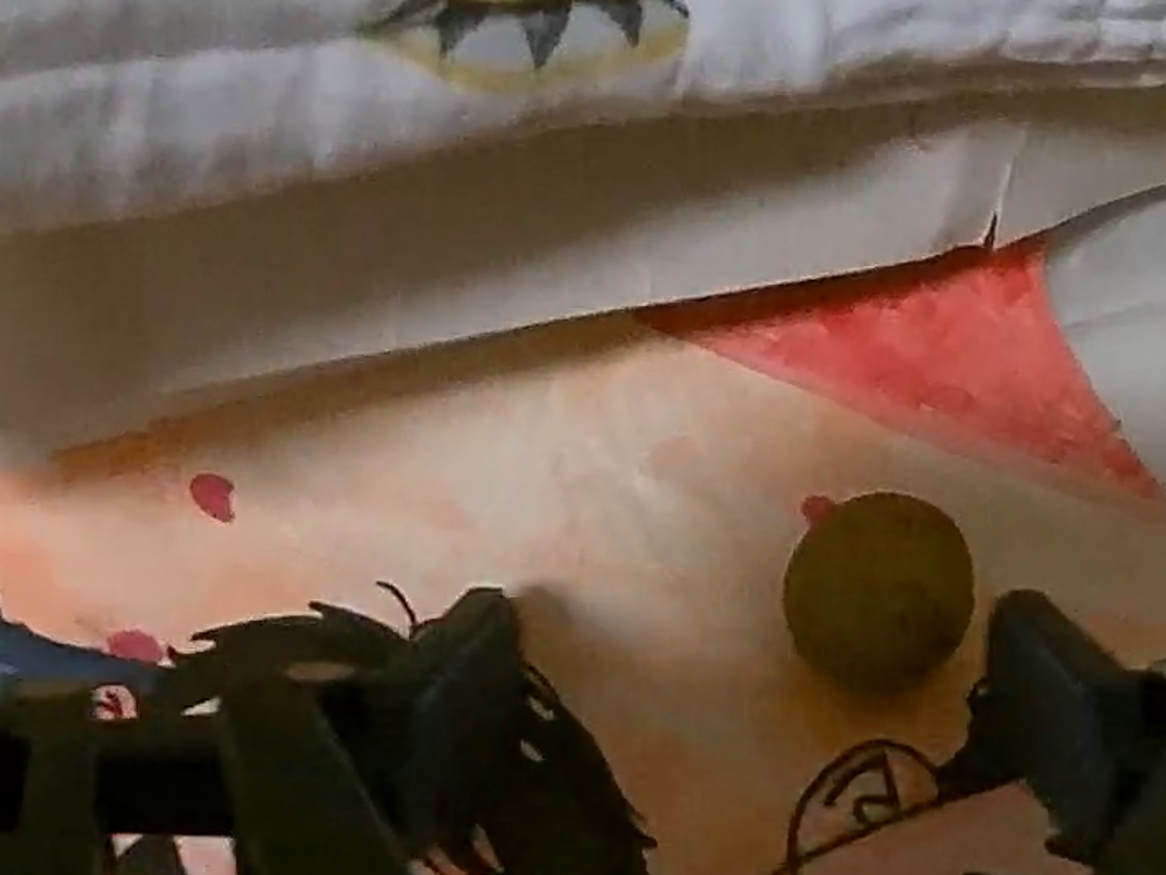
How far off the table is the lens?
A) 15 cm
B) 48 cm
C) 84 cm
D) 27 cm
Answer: A) 15 cm
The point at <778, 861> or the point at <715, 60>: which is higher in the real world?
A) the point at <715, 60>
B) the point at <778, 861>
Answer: A) the point at <715, 60>
